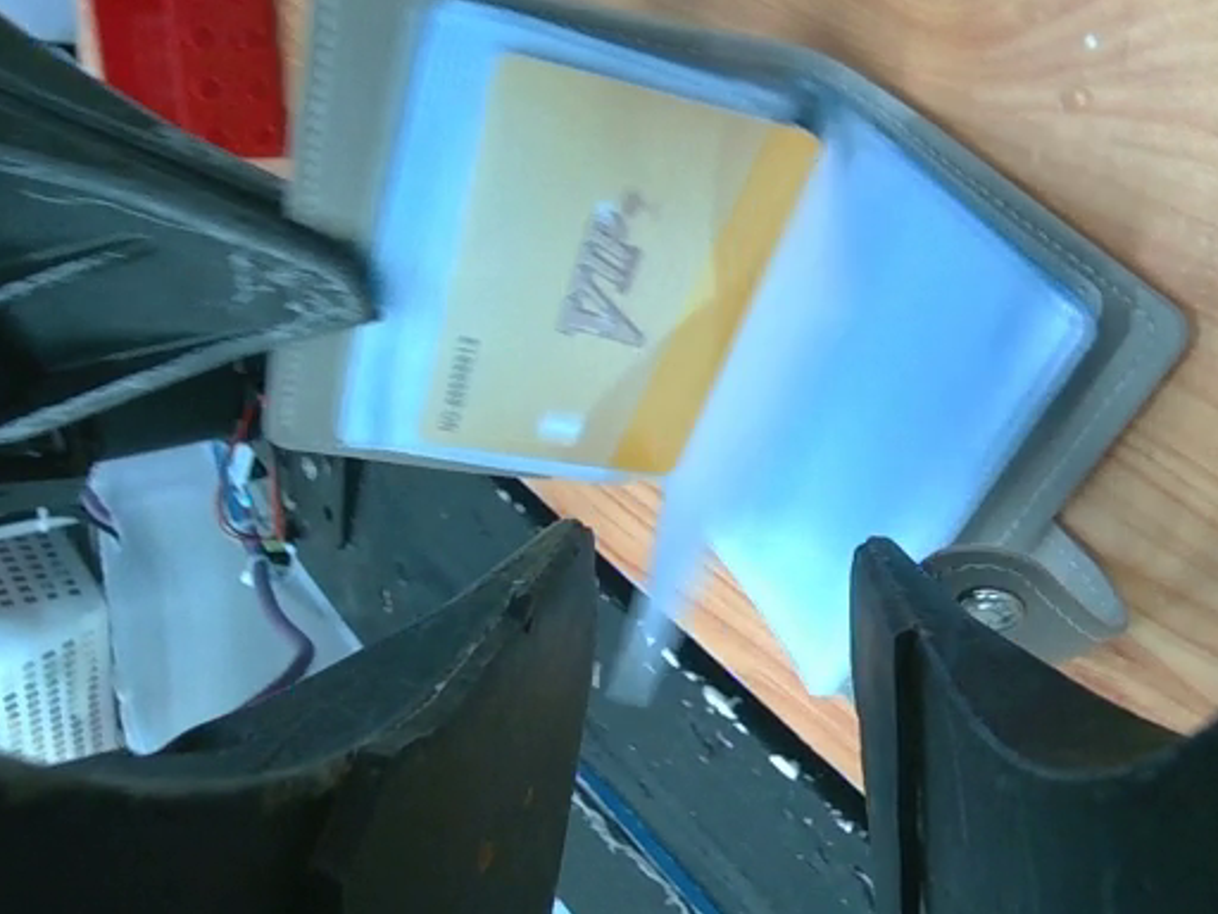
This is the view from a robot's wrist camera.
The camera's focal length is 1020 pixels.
Prompt: Working leftmost-first in the camera view, which should be grasped before the other, the red block at <179, 10> or the gold credit card at <633, 189>?
Response: the red block

Prompt: Looking at a see-through print of this image from the printed side, is the red block at <179, 10> to the left or right of the gold credit card at <633, 189>?
Response: left

Prompt: Suppose a fan blew on the card holder at <1019, 570> from the side that faces the centre of the picture. Which way would it get pushed, left or right?
Response: right

